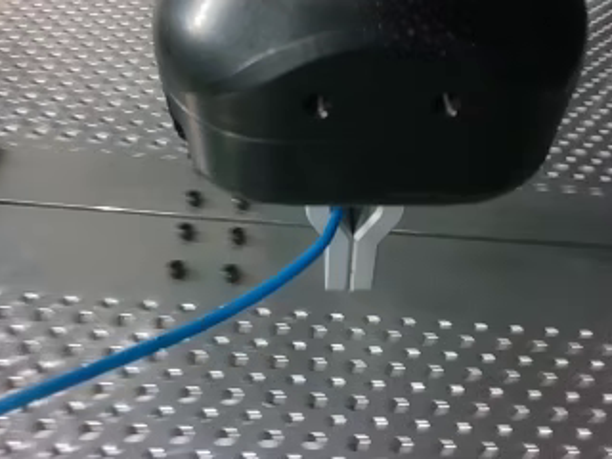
Operator: Which is nearer to us in this shot, pixel 21,226 or pixel 157,102?
Robot: pixel 21,226
Operator: How far away from the viewer does pixel 129,421 sit, in inches?
Robot: approx. 10.2 inches
Operator: How far is the perforated table located at 469,402 to pixel 21,226, in inches?
Robot: approx. 10.4 inches
